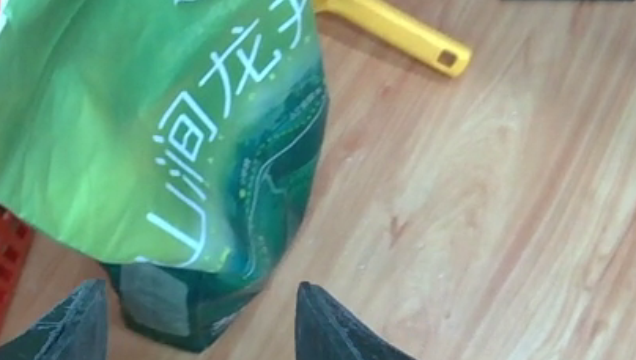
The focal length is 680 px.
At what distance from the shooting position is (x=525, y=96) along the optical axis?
542 mm

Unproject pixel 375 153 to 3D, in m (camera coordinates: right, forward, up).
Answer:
(0.040, 0.522, 0.019)

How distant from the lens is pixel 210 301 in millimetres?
390

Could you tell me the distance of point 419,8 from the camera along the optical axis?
568 millimetres

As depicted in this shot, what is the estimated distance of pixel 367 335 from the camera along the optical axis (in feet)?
0.38

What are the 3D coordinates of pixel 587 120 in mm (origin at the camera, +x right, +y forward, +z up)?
(193, 536, 42)

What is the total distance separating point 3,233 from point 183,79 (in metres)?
0.20

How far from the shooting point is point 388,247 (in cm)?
49.5

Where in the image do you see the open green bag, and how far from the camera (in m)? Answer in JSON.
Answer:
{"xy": [188, 117], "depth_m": 0.324}

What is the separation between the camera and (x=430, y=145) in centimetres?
52.5

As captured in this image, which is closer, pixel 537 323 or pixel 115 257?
pixel 115 257

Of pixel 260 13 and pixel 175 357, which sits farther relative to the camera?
pixel 175 357

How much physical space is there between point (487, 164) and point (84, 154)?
0.34 metres

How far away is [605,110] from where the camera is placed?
539mm

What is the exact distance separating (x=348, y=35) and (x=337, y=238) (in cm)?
16.8

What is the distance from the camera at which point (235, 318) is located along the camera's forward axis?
463 millimetres

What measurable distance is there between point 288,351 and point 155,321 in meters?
0.10
